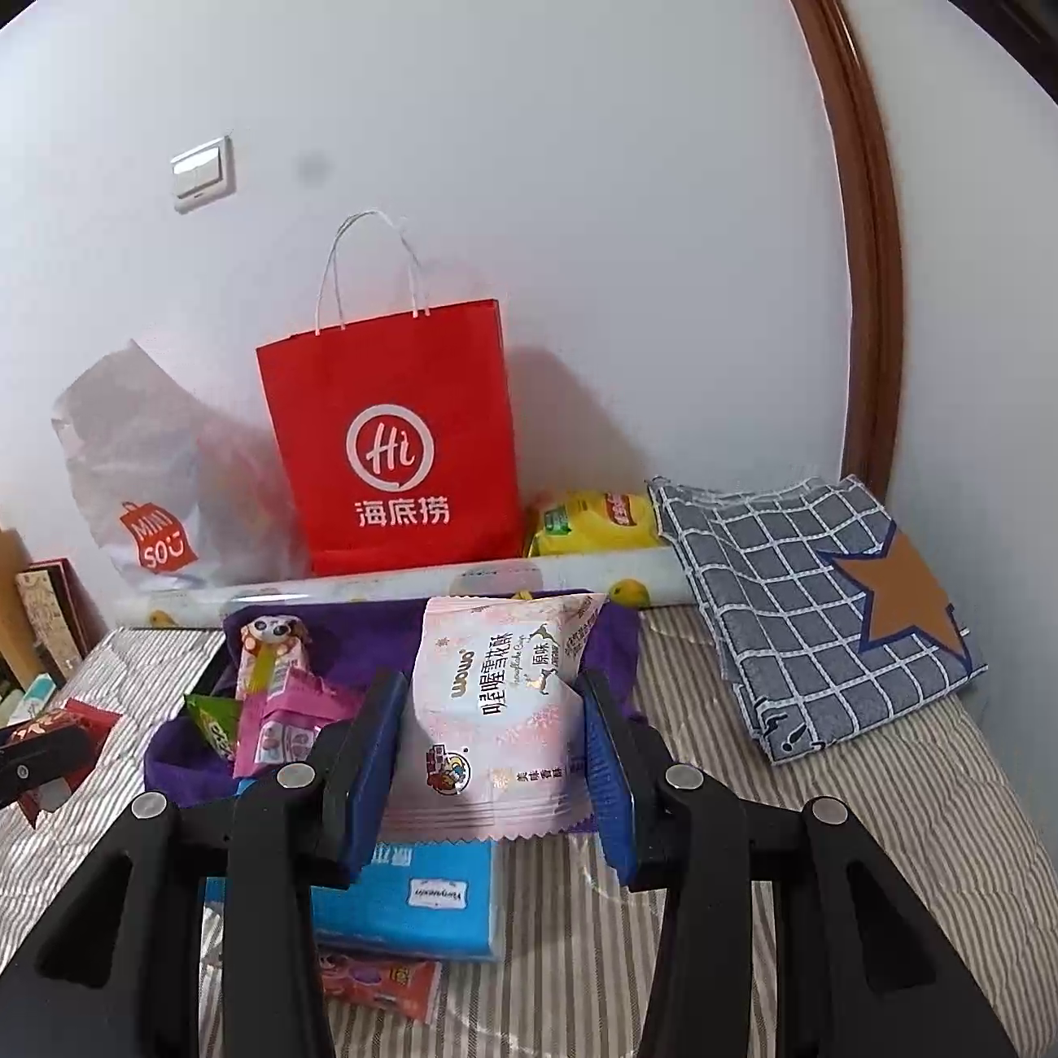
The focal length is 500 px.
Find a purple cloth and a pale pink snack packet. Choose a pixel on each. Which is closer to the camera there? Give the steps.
Purple cloth: pixel (360, 640), depth ≈ 43.7 cm
Pale pink snack packet: pixel (491, 740), depth ≈ 9.9 cm
Comparison: 9.9 < 43.7
Closer: pale pink snack packet
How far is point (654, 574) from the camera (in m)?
0.438
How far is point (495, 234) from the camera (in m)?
0.454
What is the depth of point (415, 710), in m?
0.108
